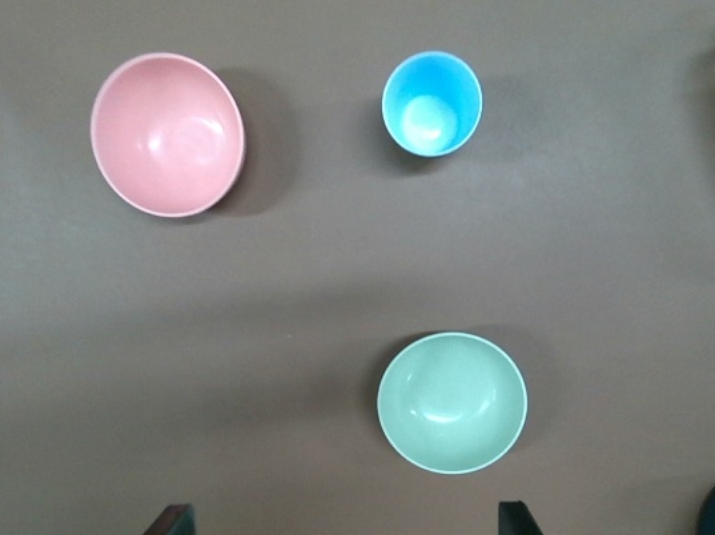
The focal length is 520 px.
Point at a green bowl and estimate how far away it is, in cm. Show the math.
Location: (452, 402)
Edge pixels: (377, 403), (526, 403)
Size in the image = 526 − 377 = 149 px
True size ≈ 14.0 cm
Distance = focal length × true size / size in the image = 520 × 14.0 / 149 = 48.9 cm
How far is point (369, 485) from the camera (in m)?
0.54
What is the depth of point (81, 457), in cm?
55.9
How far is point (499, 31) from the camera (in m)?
0.46
